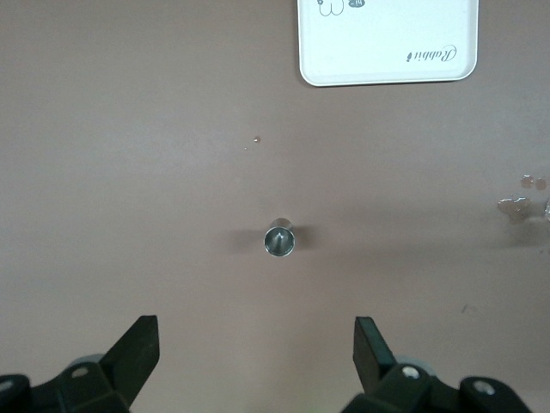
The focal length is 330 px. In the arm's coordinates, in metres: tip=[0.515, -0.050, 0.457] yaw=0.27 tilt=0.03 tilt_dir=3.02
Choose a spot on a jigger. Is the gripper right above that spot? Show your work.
Jigger: pixel (279, 237)
Going straight down, the gripper lands at: (278, 232)
Offset right in the picture ≈ 0.003 m
Offset up in the picture ≈ -0.008 m
Picture right, in the arm's axes = (cos(yaw), sin(yaw)) = (cos(0.27), sin(0.27)) = (0.964, 0.267)
Picture up, in the arm's axes = (-sin(yaw), cos(yaw)) = (-0.267, 0.964)
Move = offset right × picture right + offset up × picture up = 0.003 × (0.964, 0.267) + (-0.008) × (-0.267, 0.964) = (0.005, -0.007) m
Goal = tip + move = (0.515, -0.050) + (0.005, -0.007) = (0.520, -0.057) m
Length of the move = √(0.005² + (-0.007)²) = 0.009 m
Lined up (within 0.02 m)? 0.009 < 0.02, so yes
